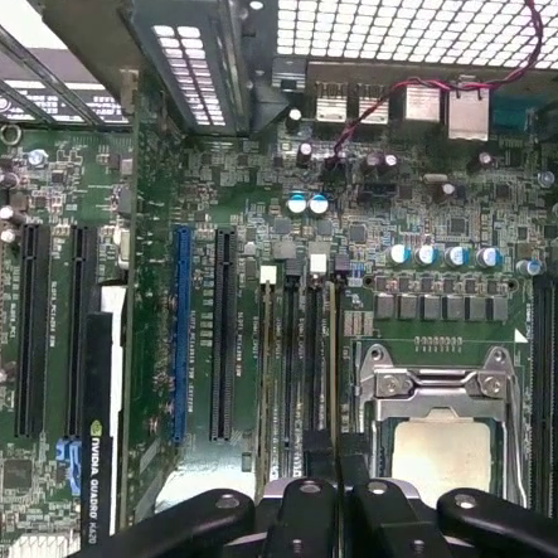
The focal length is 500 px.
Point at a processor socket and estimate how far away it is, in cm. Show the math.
Position in the image: (442, 421)
Edges: (360, 423), (522, 423)
Size in the image = 522 - 360 = 162 px
Physical size ≈ 7.3 cm
Depth = focal length · physical size / size in the image = 500 · 7.3 / 162 = 22.5 cm
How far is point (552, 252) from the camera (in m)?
0.22
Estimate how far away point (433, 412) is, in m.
0.22
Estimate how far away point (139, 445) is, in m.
0.16
